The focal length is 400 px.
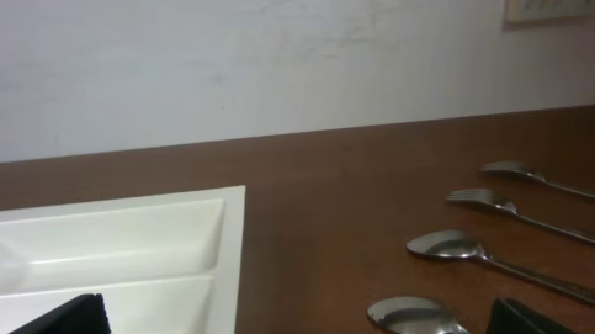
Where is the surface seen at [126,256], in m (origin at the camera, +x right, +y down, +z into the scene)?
(-0.171, 0.090, 0.396)

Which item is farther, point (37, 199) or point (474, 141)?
point (474, 141)

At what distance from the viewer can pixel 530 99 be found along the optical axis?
636 millimetres

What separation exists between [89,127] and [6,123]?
12.2cm

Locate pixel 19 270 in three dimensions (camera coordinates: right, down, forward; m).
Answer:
(-0.275, 0.102, 0.388)

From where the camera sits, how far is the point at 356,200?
0.456m

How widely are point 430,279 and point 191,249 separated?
22.6 centimetres

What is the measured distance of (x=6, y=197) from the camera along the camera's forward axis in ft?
1.720

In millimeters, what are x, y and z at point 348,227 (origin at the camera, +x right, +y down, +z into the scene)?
(52, 62, 414)

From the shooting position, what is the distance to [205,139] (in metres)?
0.630

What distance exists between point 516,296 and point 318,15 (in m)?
0.423

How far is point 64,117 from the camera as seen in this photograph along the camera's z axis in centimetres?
60.0

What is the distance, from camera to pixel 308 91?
23.87 inches

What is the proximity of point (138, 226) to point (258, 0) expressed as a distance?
0.341 meters

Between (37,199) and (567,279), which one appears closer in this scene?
(567,279)

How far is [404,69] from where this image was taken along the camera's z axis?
23.66 inches

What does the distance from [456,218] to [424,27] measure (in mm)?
303

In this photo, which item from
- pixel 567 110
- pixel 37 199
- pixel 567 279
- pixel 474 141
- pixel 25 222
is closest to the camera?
pixel 567 279

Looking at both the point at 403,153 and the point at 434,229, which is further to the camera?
the point at 403,153

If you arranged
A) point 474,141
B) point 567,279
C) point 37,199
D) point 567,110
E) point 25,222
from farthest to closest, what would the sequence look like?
1. point 567,110
2. point 474,141
3. point 37,199
4. point 25,222
5. point 567,279

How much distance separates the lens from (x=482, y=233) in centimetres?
39.0

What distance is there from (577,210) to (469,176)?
0.370 ft

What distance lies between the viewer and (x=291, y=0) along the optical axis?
1.801 ft
